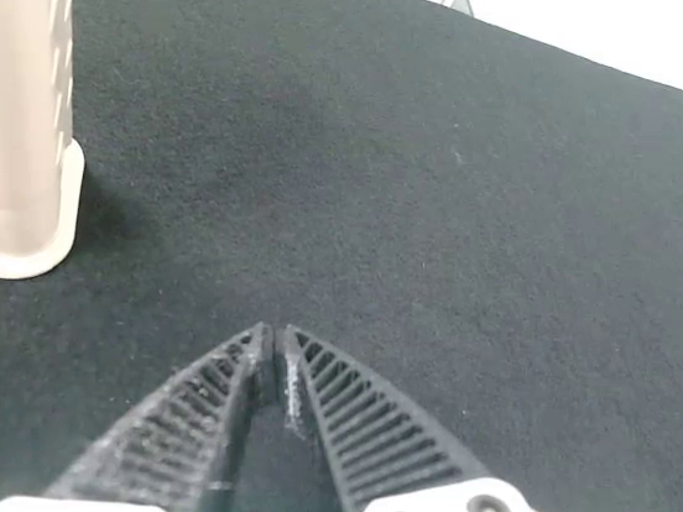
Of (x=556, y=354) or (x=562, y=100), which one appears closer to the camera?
(x=556, y=354)

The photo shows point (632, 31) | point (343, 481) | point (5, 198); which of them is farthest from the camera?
point (632, 31)

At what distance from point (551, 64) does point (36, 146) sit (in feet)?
1.070

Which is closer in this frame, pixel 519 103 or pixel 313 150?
pixel 313 150

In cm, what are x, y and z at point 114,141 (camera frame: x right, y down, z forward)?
(-9.2, -4.6, 22.4)

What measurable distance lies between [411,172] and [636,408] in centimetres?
13.9

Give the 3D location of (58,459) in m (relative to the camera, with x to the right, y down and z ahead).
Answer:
(-0.080, 0.058, 0.158)

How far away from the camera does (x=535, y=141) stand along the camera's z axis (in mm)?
318

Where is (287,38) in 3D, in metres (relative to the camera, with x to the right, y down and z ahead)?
(-0.029, -0.116, 0.297)

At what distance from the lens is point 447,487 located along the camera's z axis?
84 millimetres

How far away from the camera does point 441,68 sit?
1.077ft

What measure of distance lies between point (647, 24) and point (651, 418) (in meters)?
0.767

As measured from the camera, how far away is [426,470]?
0.090 metres

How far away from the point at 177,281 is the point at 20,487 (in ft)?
0.256

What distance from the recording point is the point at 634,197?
31.9 cm

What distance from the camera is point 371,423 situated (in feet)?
0.325

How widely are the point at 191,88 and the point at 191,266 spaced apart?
0.096 metres

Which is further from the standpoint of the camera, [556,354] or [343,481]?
[556,354]

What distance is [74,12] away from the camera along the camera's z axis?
0.840 ft

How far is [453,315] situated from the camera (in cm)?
23.3

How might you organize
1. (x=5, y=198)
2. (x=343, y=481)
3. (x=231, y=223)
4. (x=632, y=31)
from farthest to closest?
(x=632, y=31) → (x=231, y=223) → (x=5, y=198) → (x=343, y=481)

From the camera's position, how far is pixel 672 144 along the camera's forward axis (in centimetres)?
36.4

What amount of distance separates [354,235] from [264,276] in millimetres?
46
